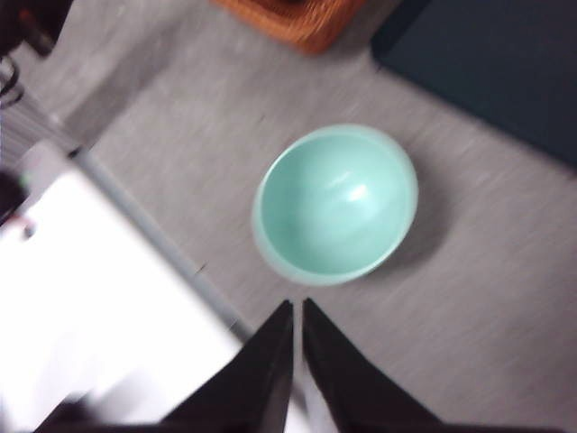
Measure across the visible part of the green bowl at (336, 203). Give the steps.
True span ≈ 11.8 cm
Edges: (287, 148), (382, 263)
Span in the image = √((382 - 287)² + (263 - 148)²) = 149 px
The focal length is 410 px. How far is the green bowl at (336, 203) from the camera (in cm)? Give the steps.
Distance = focal length × true span / span in the image = 410 × 11.8 / 149 = 32.5 cm
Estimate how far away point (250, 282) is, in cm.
35.7
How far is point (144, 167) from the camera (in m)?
0.439
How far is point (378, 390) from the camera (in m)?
0.075
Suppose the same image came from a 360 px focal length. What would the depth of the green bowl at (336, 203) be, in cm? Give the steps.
Distance = focal length × true span / span in the image = 360 × 11.8 / 149 = 28.5 cm
